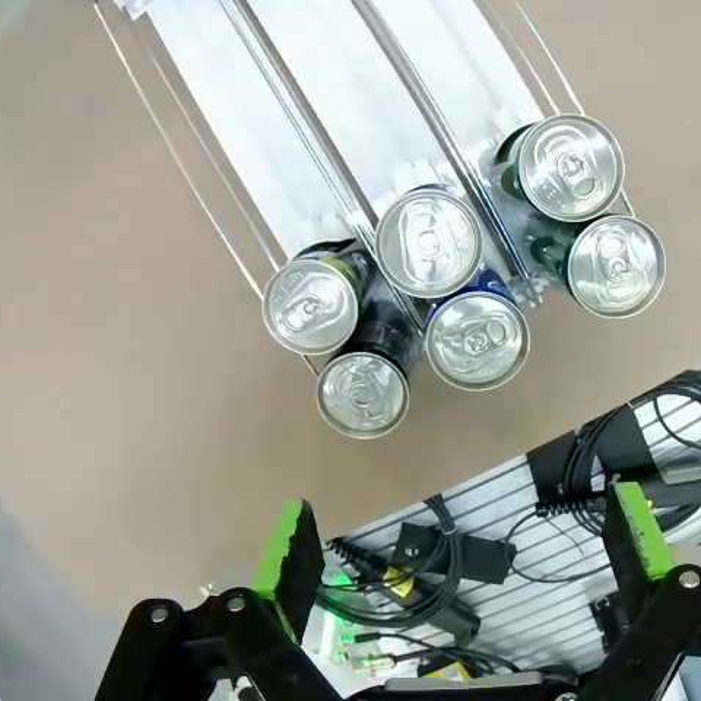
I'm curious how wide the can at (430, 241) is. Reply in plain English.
roughly 52mm
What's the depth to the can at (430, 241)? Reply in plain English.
Roughly 246mm.
